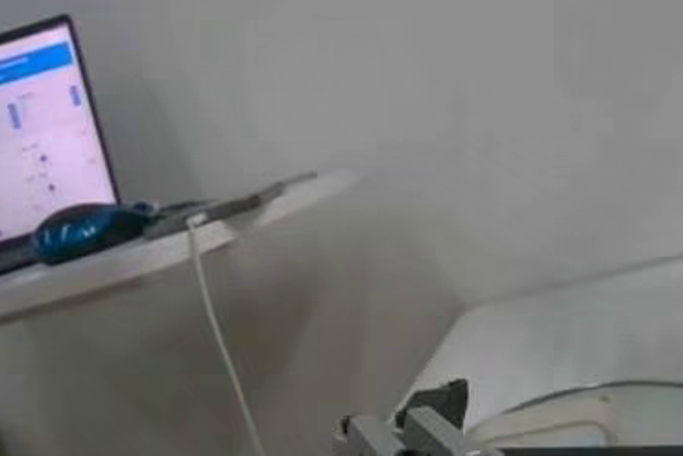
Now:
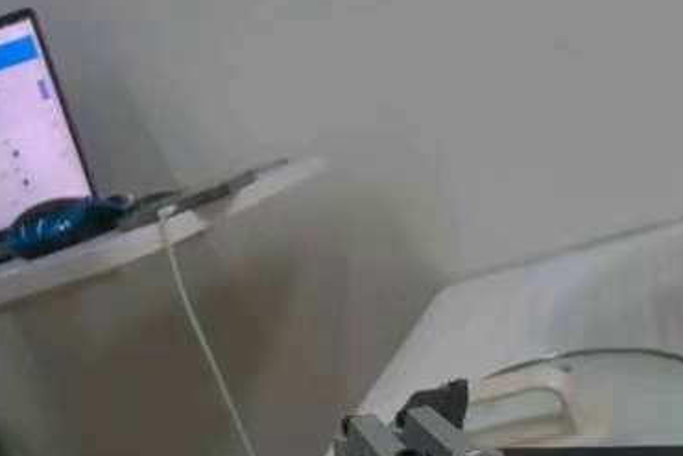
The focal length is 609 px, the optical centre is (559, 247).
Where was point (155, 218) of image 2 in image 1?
[184, 227]
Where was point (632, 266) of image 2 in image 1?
[664, 294]
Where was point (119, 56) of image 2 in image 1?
[152, 64]
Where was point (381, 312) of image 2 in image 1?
[400, 332]
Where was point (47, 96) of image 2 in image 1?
[78, 102]
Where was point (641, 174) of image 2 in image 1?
[674, 200]
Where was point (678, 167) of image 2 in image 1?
out of view
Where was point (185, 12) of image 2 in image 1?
[220, 22]
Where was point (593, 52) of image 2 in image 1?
[629, 75]
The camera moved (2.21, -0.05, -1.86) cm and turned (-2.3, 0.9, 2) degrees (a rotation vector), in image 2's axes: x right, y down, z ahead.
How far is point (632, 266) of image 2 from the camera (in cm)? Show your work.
Match in image 1: (664, 294)
Lens distortion: small
Corrected for the turn = (664, 294) rotated by (2.3, -0.9, -2) degrees = (655, 266)
Shift in x = 655 − 632 = 23 px
Pixels from centre = 655 − 559 = 96 px
Depth = (focal length × move right − pixels from centre × move ahead) / shift = (609 × 2.21 − 96 × (-1.86)) / 23 = (1345.89 − (-178.56)) / 23 = 1524.45 / 23 = 66.3 cm
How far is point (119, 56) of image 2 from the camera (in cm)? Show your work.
Match in image 1: (152, 64)
Lens distortion: too large to triangulate
Depth by eye ≈ 74.1 cm
